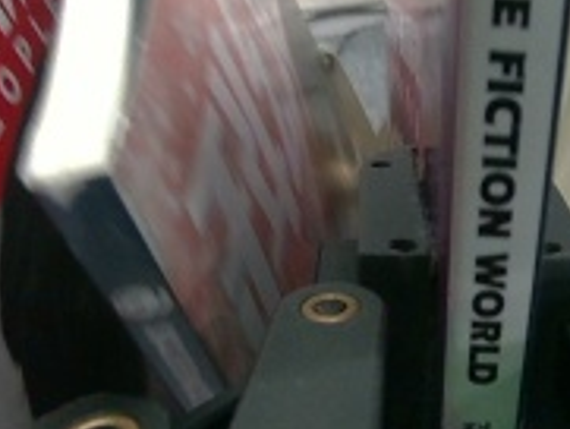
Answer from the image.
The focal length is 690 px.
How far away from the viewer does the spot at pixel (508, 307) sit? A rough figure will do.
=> The camera is 69 millimetres from the spot at pixel (508, 307).
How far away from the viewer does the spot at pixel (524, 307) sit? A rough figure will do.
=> The camera is 69 millimetres from the spot at pixel (524, 307).
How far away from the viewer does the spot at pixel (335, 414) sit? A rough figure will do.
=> The camera is 61 millimetres from the spot at pixel (335, 414).
